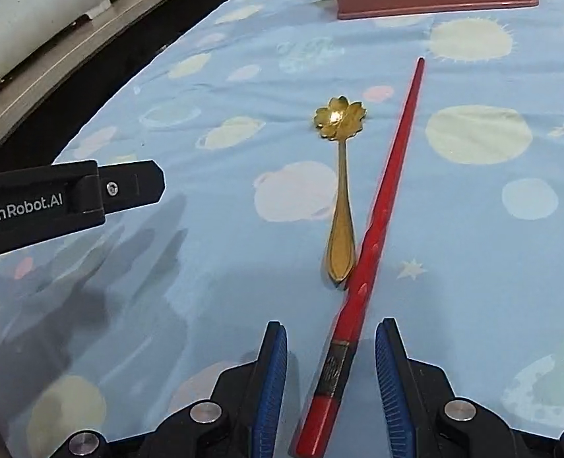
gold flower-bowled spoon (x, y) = 340,194
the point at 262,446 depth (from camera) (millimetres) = 75
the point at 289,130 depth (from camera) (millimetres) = 230
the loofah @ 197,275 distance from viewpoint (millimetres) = not visible
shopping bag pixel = not in frame
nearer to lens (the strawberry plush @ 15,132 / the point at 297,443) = no strawberry plush in view
